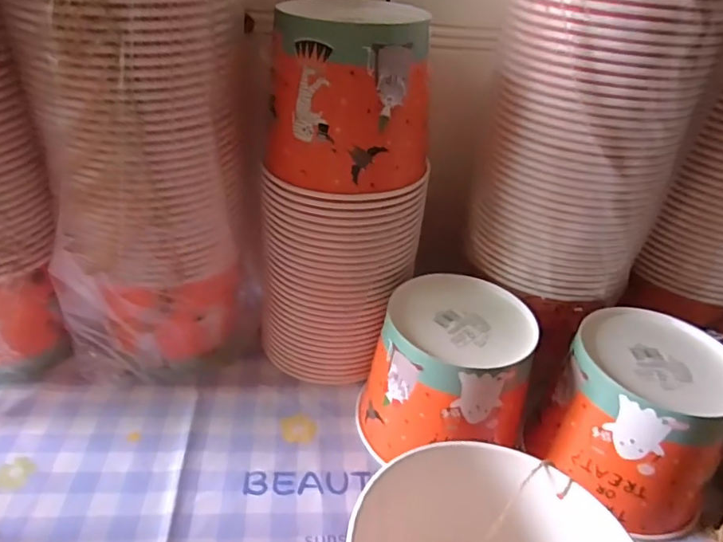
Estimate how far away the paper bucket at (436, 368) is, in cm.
49.8
